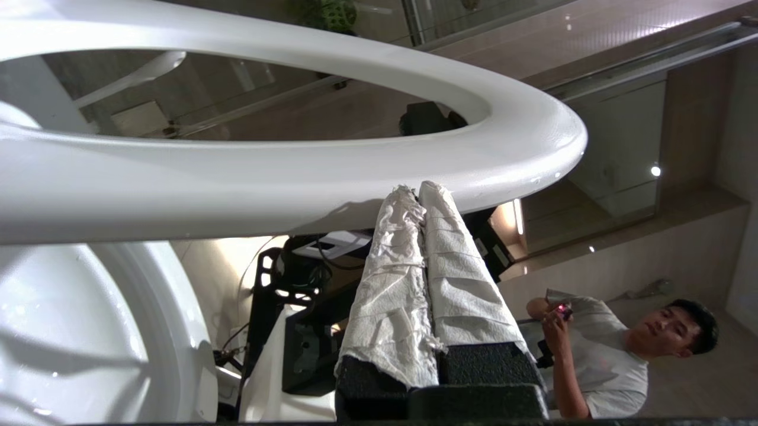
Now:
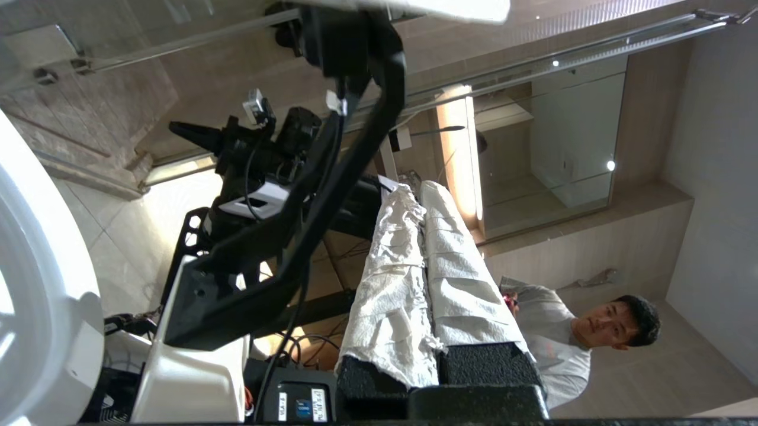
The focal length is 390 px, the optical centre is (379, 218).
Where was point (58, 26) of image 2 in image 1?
[155, 102]
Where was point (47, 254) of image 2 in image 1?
[173, 311]
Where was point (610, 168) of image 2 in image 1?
[655, 174]
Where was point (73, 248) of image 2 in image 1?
[190, 303]
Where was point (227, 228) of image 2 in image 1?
[298, 269]
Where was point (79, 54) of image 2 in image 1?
[170, 123]
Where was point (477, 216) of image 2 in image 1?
[518, 231]
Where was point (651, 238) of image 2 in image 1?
[705, 246]
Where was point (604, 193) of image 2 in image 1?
[651, 201]
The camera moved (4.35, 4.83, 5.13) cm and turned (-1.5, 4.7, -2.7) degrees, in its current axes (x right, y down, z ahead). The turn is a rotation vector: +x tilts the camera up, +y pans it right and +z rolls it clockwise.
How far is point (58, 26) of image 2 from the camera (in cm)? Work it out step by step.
In image 1: (155, 102)
Lens distortion: small
Corrected for the turn = (155, 102) rotated by (1.5, -4.7, 2.7) degrees = (114, 72)
Disparity in x = 114 - 58 = 56 px
Pixels from centre = 114 - 379 = -265 px
Depth = (focal length * move right - pixels from centre * move ahead) / disparity = (390 * 4.35 - (-265) * 5.13) / 56 = (1696.5 - (-1359.45)) / 56 = 3055.95 / 56 = 54.6 cm
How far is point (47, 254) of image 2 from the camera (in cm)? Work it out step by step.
In image 1: (173, 311)
Lens distortion: small
Corrected for the turn = (173, 311) rotated by (1.5, -4.7, 2.7) degrees = (127, 294)
Disparity in x = 127 - 47 = 80 px
Pixels from centre = 127 - 379 = -252 px
Depth = (focal length * move right - pixels from centre * move ahead) / disparity = (390 * 4.35 - (-252) * 5.13) / 80 = (1696.5 - (-1292.76)) / 80 = 2989.26 / 80 = 37.4 cm
